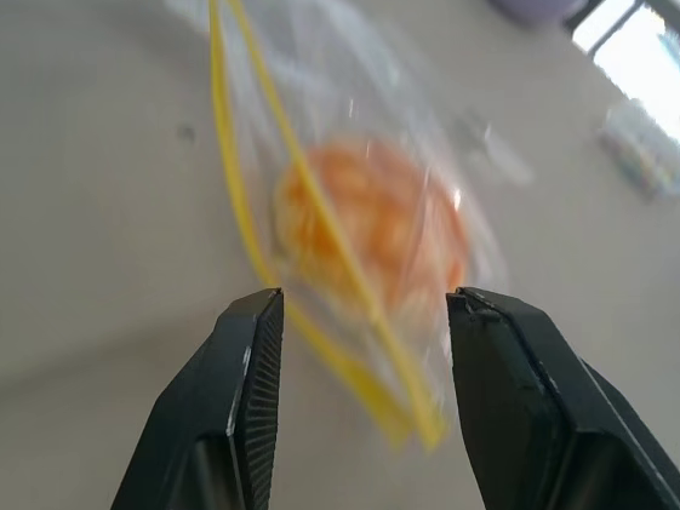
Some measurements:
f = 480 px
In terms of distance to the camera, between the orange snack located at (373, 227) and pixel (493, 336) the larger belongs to the orange snack located at (373, 227).
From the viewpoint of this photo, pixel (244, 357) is 69 mm away.
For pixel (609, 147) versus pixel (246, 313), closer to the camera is pixel (246, 313).
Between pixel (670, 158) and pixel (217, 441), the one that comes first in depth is pixel (217, 441).
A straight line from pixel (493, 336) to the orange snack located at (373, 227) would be 103 mm long.
